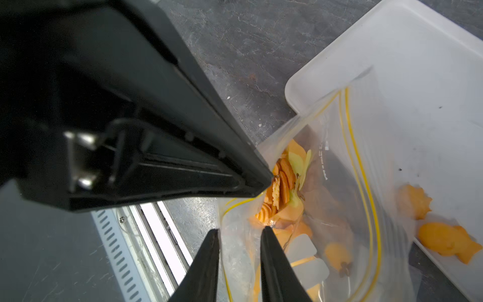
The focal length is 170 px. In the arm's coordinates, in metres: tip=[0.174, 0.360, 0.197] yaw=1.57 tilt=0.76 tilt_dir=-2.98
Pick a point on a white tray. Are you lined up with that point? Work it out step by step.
White tray: pixel (423, 54)
Where the gripper would land if lowered straight down: (255, 215)
Offset right in the image ≈ 0.279 m
Offset up in the image ≈ 0.233 m
Image right, in the arm's axes = (cos(yaw), sin(yaw)) = (cos(1.57), sin(1.57)) = (0.001, 1.000)
Image up, in the arm's axes = (-sin(yaw), cos(yaw)) = (-1.000, 0.001)
Move = offset right × image right + offset up × image up = 0.279 × (0.001, 1.000) + 0.233 × (-1.000, 0.001) = (-0.233, 0.279) m
Target = tip + move = (0.174, 0.360) + (-0.233, 0.279) = (-0.059, 0.639) m
Distance to move = √((-0.233)² + 0.279²) = 0.363 m
Lined up (within 0.02 m)? 0.363 ≥ 0.02, so no
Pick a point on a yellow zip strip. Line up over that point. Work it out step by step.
Yellow zip strip: pixel (366, 185)
Where the gripper would land if lowered straight down: (255, 215)
Offset right in the image ≈ 0.162 m
Offset up in the image ≈ 0.041 m
Image right, in the arm's axes = (cos(yaw), sin(yaw)) = (cos(1.57), sin(1.57)) = (0.001, 1.000)
Image up, in the arm's axes = (-sin(yaw), cos(yaw)) = (-1.000, 0.001)
Move = offset right × image right + offset up × image up = 0.162 × (0.001, 1.000) + 0.041 × (-1.000, 0.001) = (-0.041, 0.162) m
Target = tip + move = (0.174, 0.360) + (-0.041, 0.162) = (0.133, 0.522) m
Distance to move = √((-0.041)² + 0.162²) = 0.167 m
Already lined up (within 0.02 m)? 0.167 ≥ 0.02, so no
